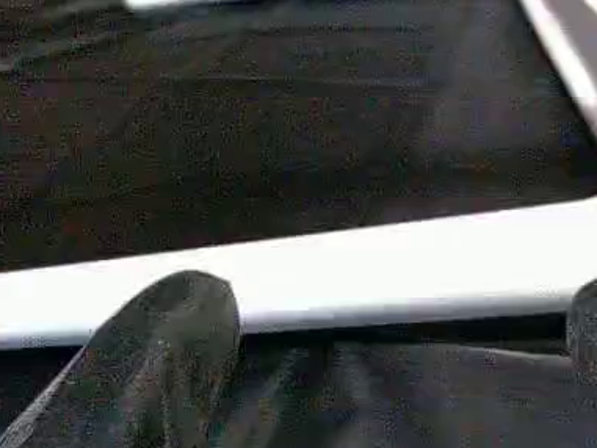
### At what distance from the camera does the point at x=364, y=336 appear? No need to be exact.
22 centimeters.

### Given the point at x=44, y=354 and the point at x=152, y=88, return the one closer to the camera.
The point at x=44, y=354.

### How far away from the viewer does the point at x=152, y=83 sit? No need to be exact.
50 centimeters.

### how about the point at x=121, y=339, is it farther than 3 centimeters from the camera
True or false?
True.

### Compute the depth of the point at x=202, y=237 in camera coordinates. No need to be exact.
31 centimeters.

